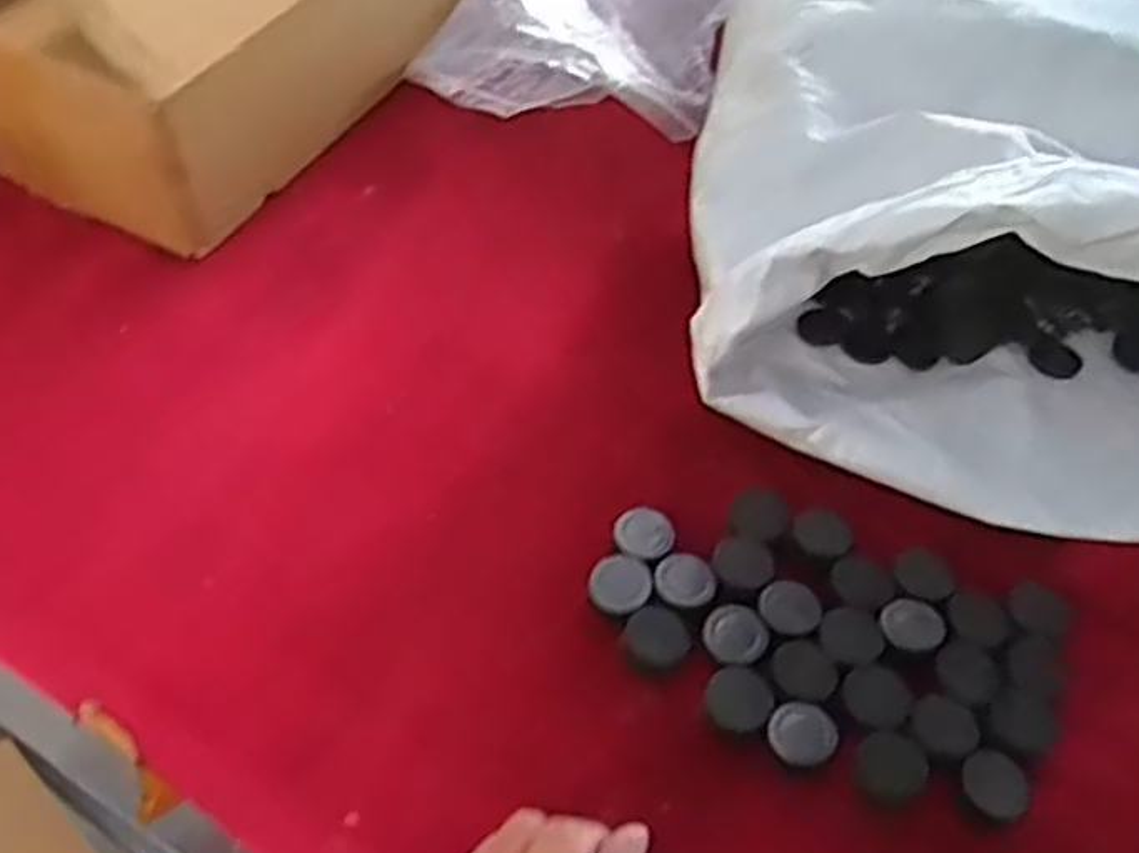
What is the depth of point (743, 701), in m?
0.49
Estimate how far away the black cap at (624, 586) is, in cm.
53.0
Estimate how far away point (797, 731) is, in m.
0.48
